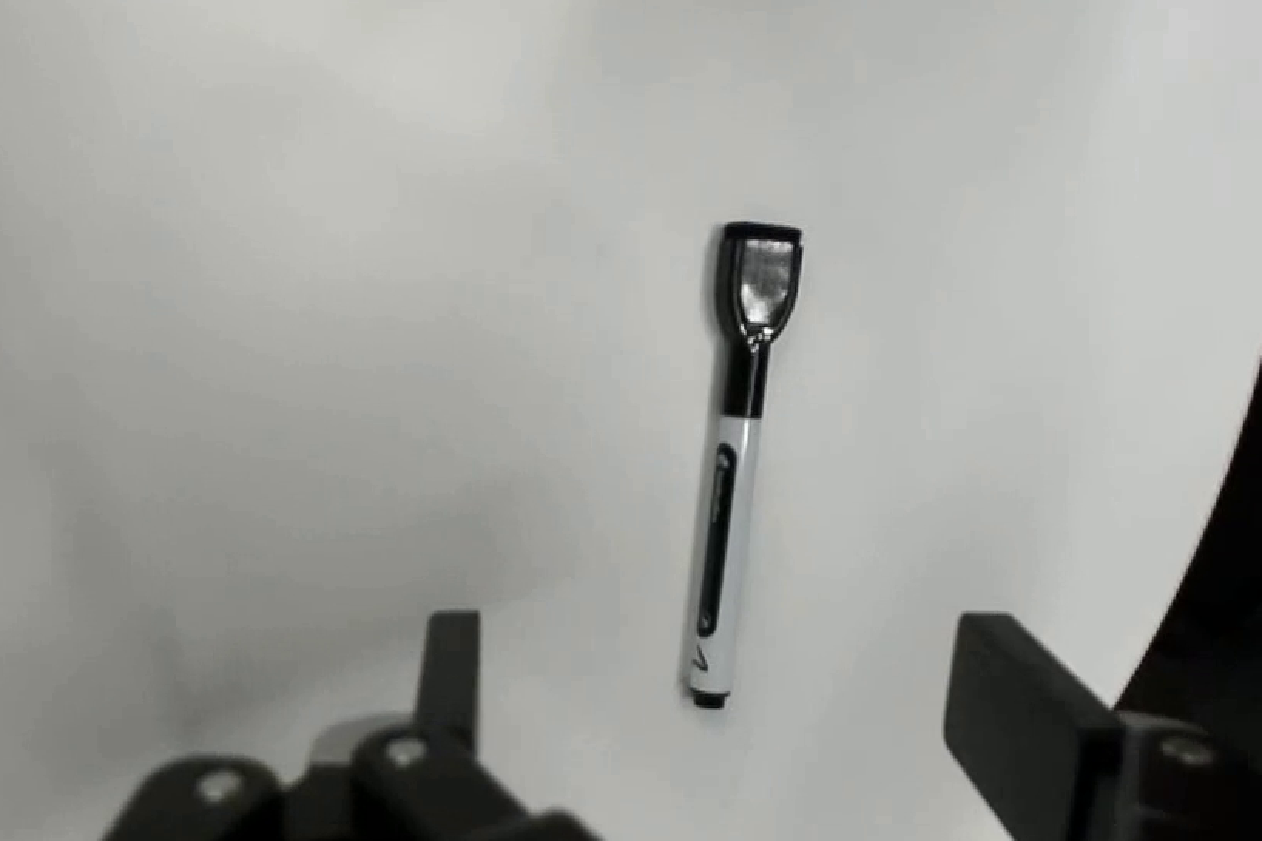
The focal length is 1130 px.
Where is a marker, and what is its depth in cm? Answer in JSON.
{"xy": [761, 249], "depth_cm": 28.2}
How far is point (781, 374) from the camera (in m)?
0.294
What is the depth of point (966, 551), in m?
0.315
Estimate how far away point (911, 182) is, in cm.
28.9
